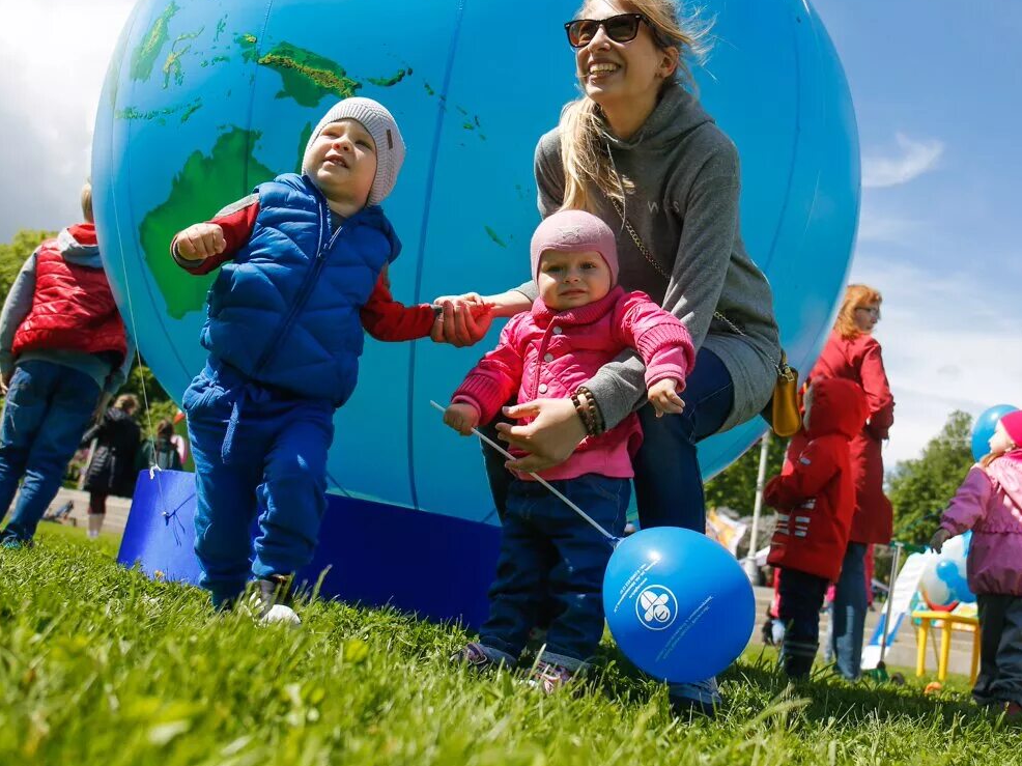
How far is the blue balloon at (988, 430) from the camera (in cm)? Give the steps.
Endpoints: (1010, 404), (974, 460)
Physical size ≈ 39.4 cm
Size in pixels = √((1010 − 974)² + (460 − 404)²) = 67 px
Focal length ≈ 1020 px
Distance from the camera = focal length × physical size / size in pixels = 1020 × 39.4 / 67 = 599.8 cm
